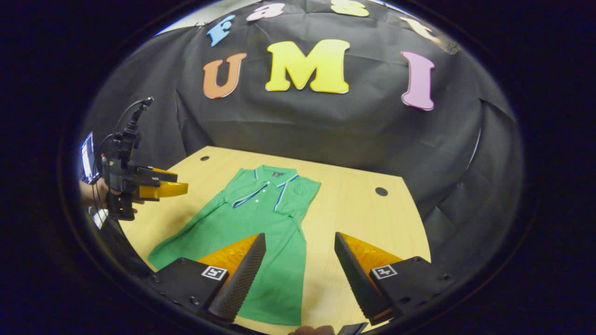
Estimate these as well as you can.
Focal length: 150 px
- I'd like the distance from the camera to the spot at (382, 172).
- Around 631 millimeters
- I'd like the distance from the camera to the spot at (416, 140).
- Around 482 millimeters
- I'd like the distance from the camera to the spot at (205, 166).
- Around 615 millimeters
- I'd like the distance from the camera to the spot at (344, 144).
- Around 605 millimeters
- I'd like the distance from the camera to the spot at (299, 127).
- Around 618 millimeters
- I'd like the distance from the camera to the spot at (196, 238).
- Around 279 millimeters
